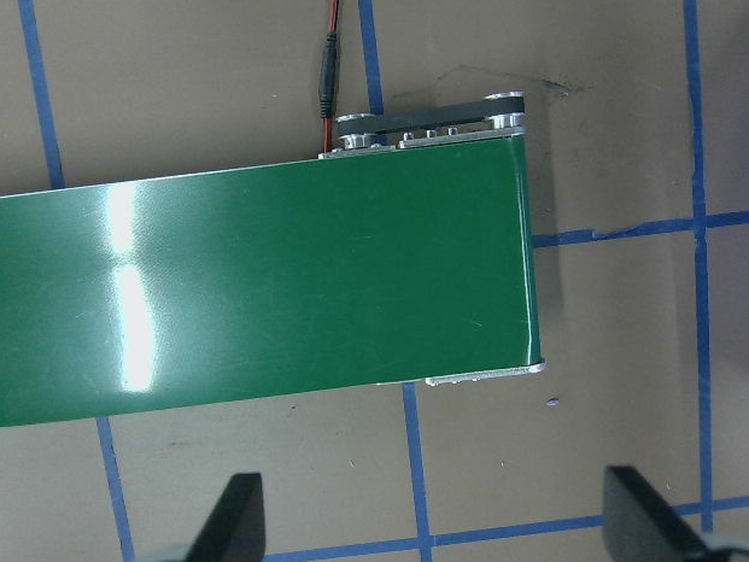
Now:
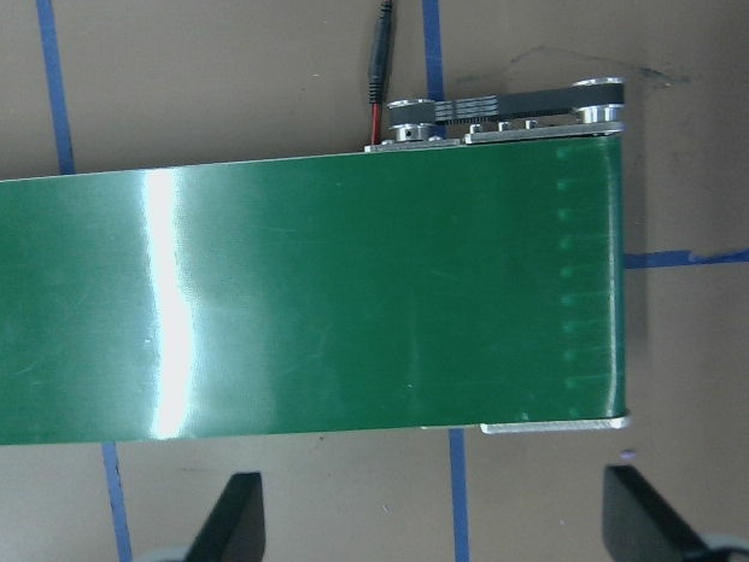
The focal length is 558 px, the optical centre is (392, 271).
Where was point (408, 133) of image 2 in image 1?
[354, 142]
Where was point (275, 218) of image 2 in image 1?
[246, 217]
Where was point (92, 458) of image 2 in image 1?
[89, 440]
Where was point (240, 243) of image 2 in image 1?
[217, 238]
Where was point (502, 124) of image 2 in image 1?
[429, 132]
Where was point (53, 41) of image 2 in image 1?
[40, 72]
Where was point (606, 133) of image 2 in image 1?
[511, 136]
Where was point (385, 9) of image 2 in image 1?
[330, 38]
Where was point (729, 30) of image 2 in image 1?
[612, 48]
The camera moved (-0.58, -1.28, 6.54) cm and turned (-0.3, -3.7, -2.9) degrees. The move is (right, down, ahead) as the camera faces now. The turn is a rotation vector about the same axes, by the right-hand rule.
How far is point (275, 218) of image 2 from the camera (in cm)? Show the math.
Same point in image 1: (246, 217)
Lens distortion: small
Without the rotation = (246, 217) rotated by (0.3, 3.7, 2.9) degrees = (287, 209)
Parallax in x = 287 - 275 = 12 px
Pixels from centre = 287 - 392 = -105 px
Depth = (focal length · move right - pixels from centre · move ahead) / parallax = (558 · (-0.58) - (-105) · 6.54) / 12 = (-323.64 - (-686.7)) / 12 = 363.06 / 12 = 30.3 cm
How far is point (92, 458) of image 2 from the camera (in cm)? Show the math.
Same point in image 1: (89, 440)
Lens distortion: small
Without the rotation = (89, 440) rotated by (0.3, 3.7, 2.9) degrees = (127, 417)
Parallax in y = 417 - 458 = -41 px
Pixels from centre = 417 - 271 = 146 px
Depth = (focal length · move down - pixels from centre · move ahead) / parallax = (558 · (-1.28) - 146 · 6.54) / (-41) = (-714.24 - 954.84) / (-41) = -1669.08 / (-41) = 40.7 cm
